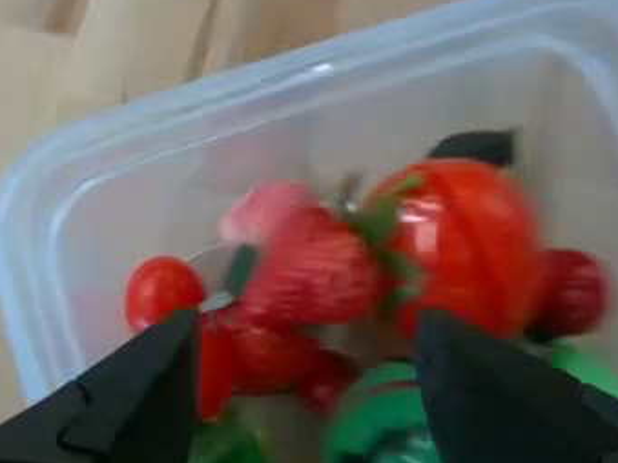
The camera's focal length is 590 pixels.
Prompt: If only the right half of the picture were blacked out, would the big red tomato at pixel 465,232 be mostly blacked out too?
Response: Yes.

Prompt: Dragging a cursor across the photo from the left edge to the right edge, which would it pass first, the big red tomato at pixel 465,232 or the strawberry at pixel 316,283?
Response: The strawberry.

